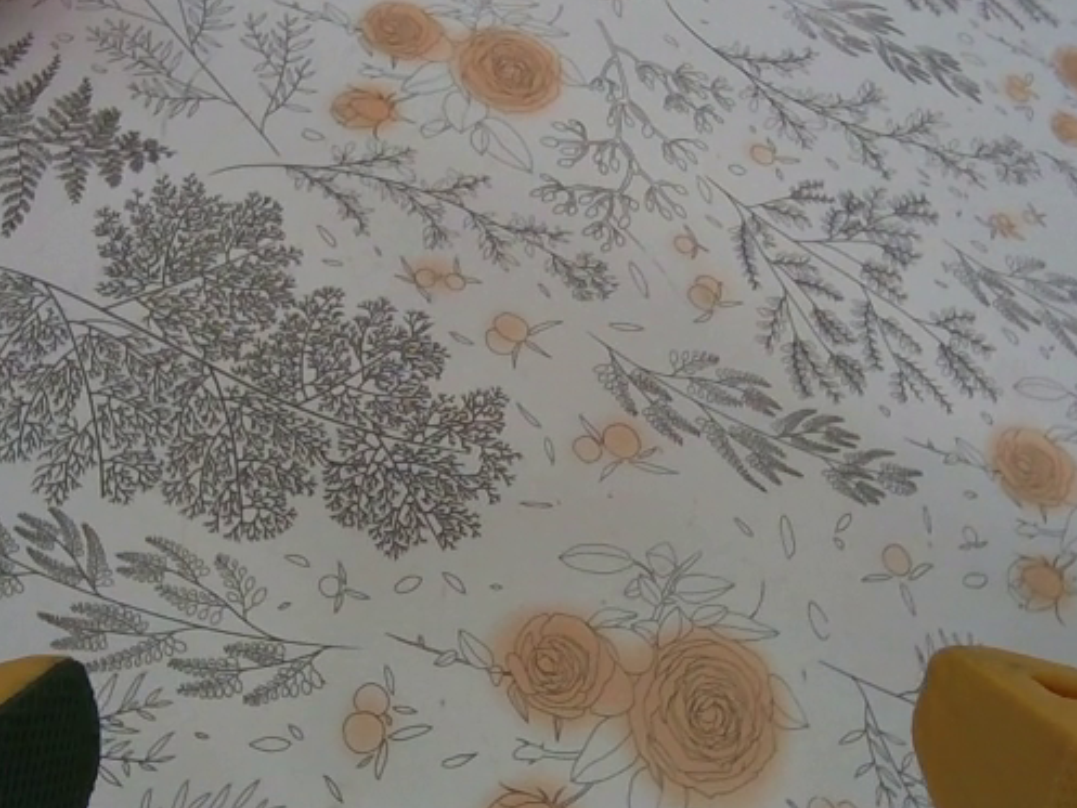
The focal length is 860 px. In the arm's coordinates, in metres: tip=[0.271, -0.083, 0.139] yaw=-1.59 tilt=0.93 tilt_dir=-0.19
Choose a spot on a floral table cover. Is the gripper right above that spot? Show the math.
Floral table cover: pixel (490, 323)
Going straight down, the gripper lands at: (390, 760)
Error right in the picture ≈ 0.025 m
Error up in the picture ≈ 0.122 m
Picture right, in the arm's axes = (cos(yaw), sin(yaw)) = (cos(-1.59), sin(-1.59)) = (-0.019, -1.000)
Picture up, in the arm's axes = (-sin(yaw), cos(yaw)) = (1.000, -0.019)
Move = error right × picture right + error up × picture up = 0.025 × (-0.019, -1.000) + 0.122 × (1.000, -0.019) = (0.122, -0.027) m
Goal = tip + move = (0.271, -0.083) + (0.122, -0.027) = (0.393, -0.110) m
Length of the move = √(0.122² + (-0.027)²) = 0.125 m
Lined up (within 0.02 m)? 0.125 ≥ 0.02, so no
